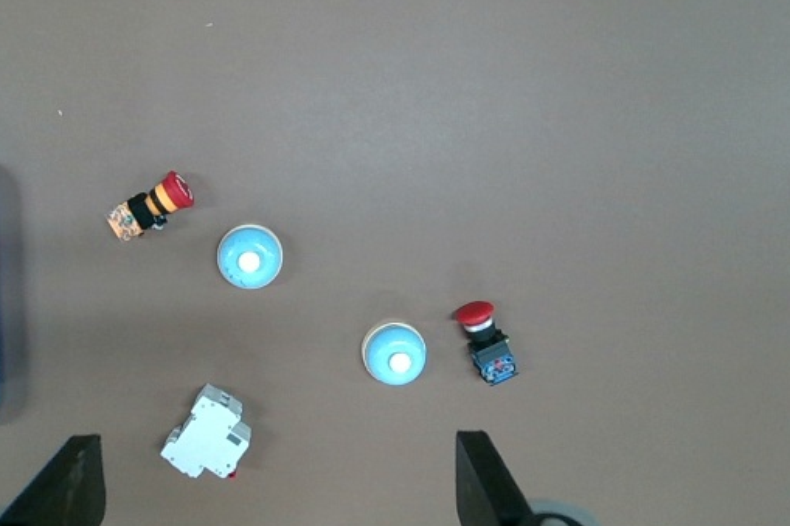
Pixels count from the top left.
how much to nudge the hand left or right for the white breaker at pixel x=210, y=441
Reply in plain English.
That's 9.0 cm left.
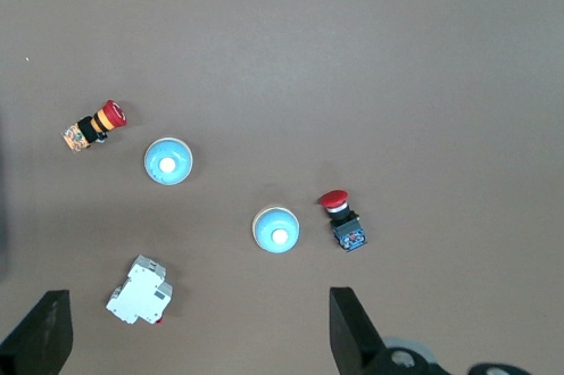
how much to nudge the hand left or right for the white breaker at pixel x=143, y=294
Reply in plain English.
That's 9.7 cm left.
